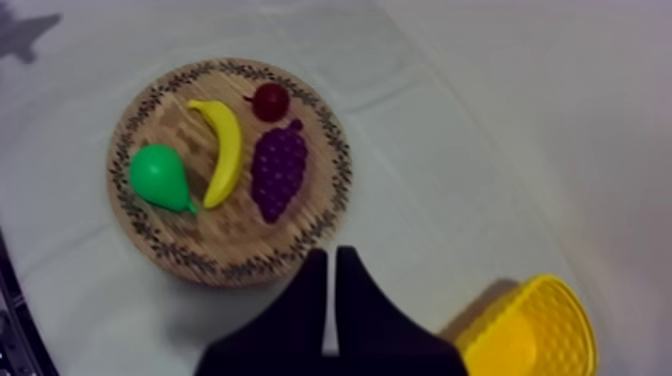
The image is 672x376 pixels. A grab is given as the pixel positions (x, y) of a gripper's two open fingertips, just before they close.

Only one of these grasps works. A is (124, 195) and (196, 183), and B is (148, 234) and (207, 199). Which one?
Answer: A

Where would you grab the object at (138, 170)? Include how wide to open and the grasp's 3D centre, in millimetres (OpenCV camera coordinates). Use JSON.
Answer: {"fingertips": [[127, 197], [193, 170]], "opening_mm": 83, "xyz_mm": [-207, -6, 397]}

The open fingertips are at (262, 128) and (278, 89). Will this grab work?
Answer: Yes

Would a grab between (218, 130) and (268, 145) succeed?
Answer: No

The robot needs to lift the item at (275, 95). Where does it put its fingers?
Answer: [[244, 102], [294, 113]]

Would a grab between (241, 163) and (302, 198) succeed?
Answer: No

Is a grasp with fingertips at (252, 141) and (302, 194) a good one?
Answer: Yes

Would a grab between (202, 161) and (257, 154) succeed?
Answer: No

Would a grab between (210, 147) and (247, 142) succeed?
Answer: Yes

